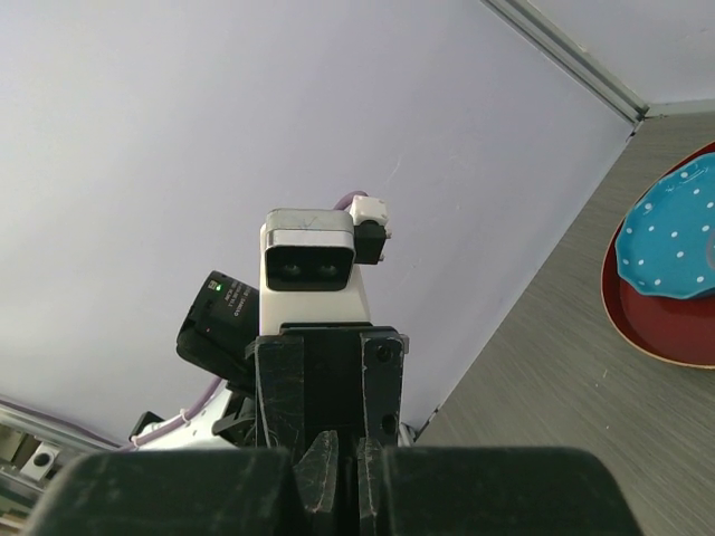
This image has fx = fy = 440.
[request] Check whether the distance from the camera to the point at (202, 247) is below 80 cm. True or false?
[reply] true
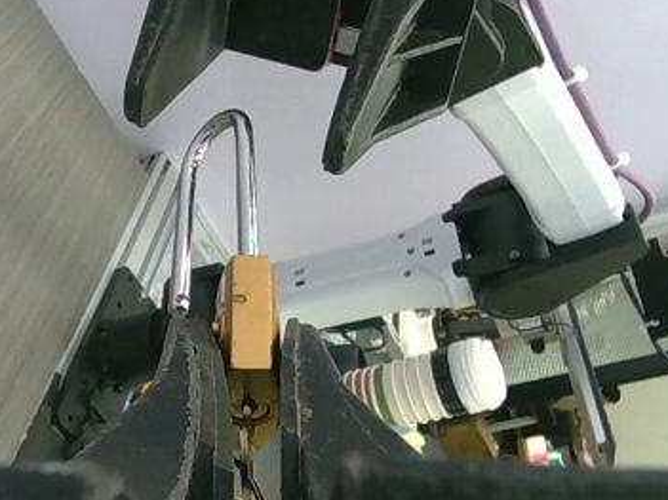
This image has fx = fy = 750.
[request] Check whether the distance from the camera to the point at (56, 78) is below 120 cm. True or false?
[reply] true
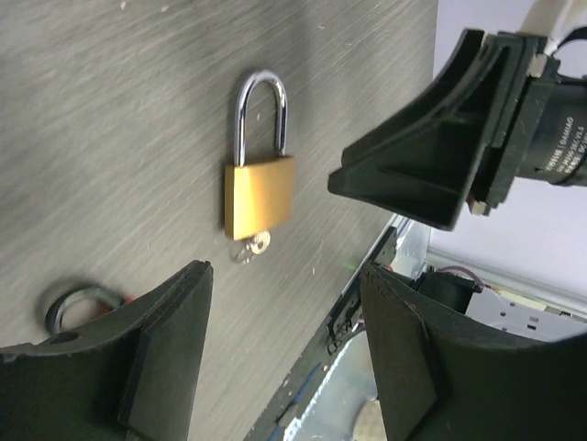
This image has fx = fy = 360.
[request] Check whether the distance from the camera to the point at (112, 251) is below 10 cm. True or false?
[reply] false
